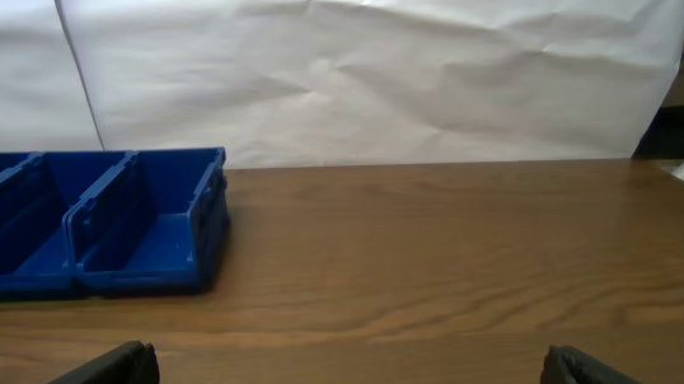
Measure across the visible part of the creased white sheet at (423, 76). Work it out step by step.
True size ~ 80.9 cm
Endpoints: (84, 76), (674, 76)
Size in the image = 674 - 84 = 590 px
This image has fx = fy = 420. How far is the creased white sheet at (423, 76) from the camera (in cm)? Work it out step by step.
Depth = focal length * true size / size in the image = 420 * 80.9 / 590 = 57.6 cm
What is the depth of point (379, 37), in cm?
53.1
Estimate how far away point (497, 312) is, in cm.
35.3
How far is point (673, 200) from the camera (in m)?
0.538
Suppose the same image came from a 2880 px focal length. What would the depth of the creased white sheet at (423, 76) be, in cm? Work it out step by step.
Depth = focal length * true size / size in the image = 2880 * 80.9 / 590 = 394.9 cm
